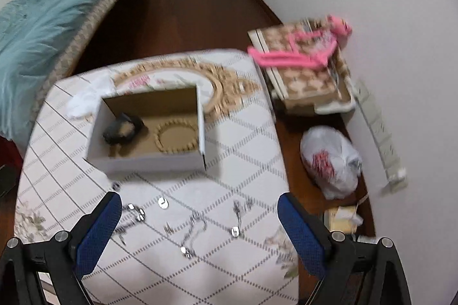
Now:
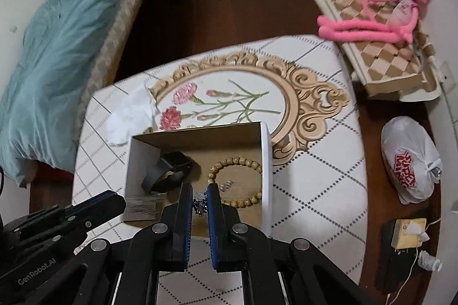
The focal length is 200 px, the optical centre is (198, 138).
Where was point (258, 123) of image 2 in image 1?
[195, 87]
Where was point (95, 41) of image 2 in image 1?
[63, 41]
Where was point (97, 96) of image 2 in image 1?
[60, 84]
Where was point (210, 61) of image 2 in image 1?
[161, 63]
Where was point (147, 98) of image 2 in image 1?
[108, 83]
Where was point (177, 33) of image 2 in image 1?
[125, 55]
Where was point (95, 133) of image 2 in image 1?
[54, 112]
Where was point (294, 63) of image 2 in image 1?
[222, 66]
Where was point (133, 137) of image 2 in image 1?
[101, 99]
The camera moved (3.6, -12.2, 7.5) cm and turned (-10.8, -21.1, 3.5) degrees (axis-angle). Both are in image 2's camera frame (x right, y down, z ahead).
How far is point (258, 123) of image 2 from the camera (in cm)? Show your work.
Same point in image 1: (195, 87)
Lens distortion: small
With the camera's turn undone = (195, 87) rotated by (10.8, 21.1, -3.5) degrees = (270, 37)
Shift in y = 37 - 123 = -86 px
Pixels from centre = 37 - 138 = -101 px
Depth = (focal length * move down - pixels from centre * move ahead) / shift = (200 * (-12.2) - (-101) * 7.5) / (-86) = (-2440 - (-757.5)) / (-86) = -1682.5 / (-86) = 19.6 cm
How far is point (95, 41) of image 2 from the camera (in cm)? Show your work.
Same point in image 1: (63, 41)
Lens distortion: too large to triangulate
Depth by eye: about 51.5 cm
